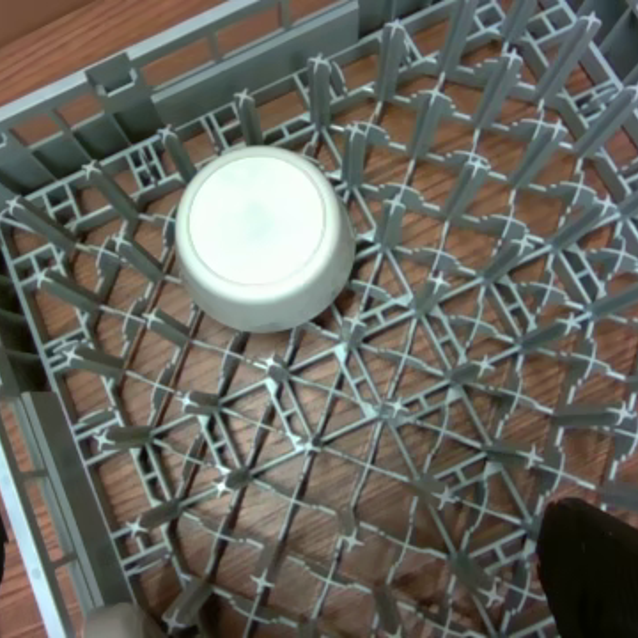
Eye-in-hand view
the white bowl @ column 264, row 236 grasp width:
0.10 m
